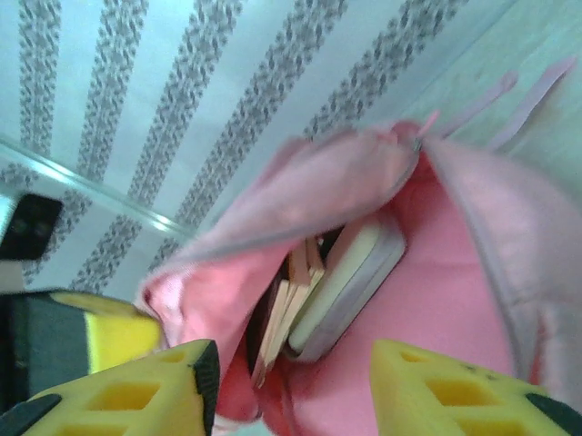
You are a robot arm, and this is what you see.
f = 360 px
Between the spot at pixel <420, 400> and the spot at pixel <364, 363>, which is nearer the lens?
A. the spot at pixel <420, 400>
B. the spot at pixel <364, 363>
A
Is the spot at pixel <557, 138> less than 20 centimetres from the camera?
A. No
B. Yes
A
Compare the depth of the spot at pixel <556, 74> and the spot at pixel <221, 73>. Which is farther?
A. the spot at pixel <556, 74>
B. the spot at pixel <221, 73>
B
Along the viewing direction, how far away is the spot at pixel <481, 176>?
A. 76.6 centimetres
B. 42.7 centimetres
C. 137.4 centimetres
D. 23.8 centimetres
D
what is distance between the spot at pixel <557, 138> and the spot at pixel <364, 363>
A. 44.1 centimetres
B. 25.8 centimetres
B
What distance is the spot at pixel <375, 333> from the camera at?
A. 66.5 centimetres
B. 33.3 centimetres
B
